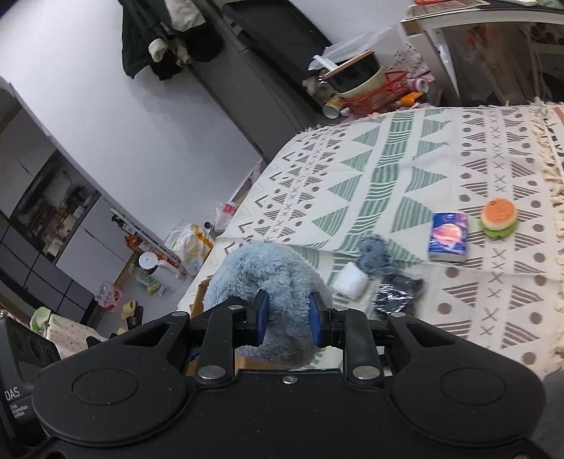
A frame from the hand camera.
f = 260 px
Give me the width of the object at (351, 282), please. No need to be exact.
43 millimeters
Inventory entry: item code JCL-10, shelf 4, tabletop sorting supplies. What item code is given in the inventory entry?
The item code is JCL-10.
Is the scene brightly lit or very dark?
Brightly lit
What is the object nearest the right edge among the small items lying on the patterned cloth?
A burger-shaped toy
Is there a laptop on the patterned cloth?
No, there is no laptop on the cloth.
How far away from the viewer does the blue tissue pack at (448, 237) sit? No need to be exact.
288 millimeters
